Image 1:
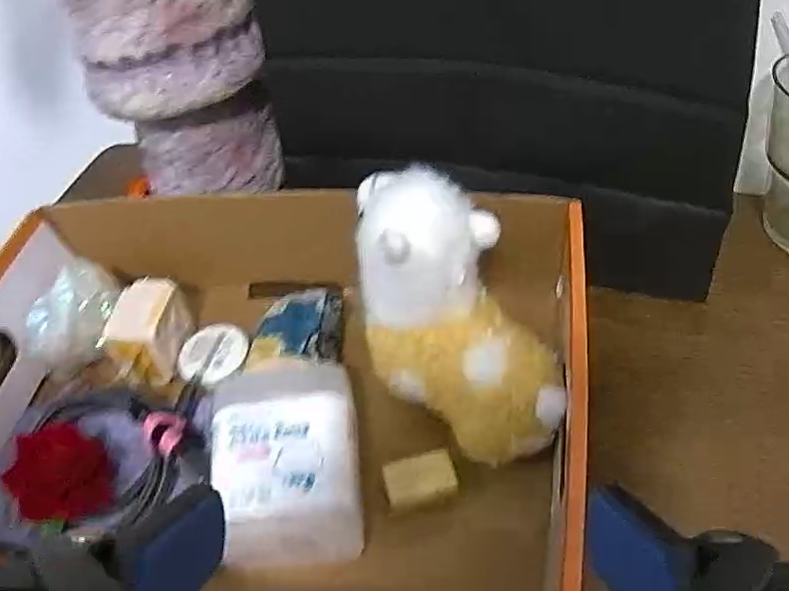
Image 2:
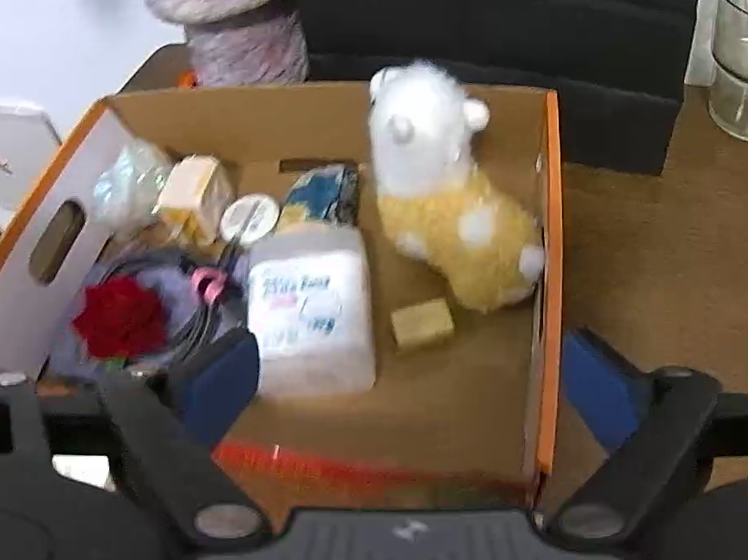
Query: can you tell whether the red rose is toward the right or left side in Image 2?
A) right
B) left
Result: B
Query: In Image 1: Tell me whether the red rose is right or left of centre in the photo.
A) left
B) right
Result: A
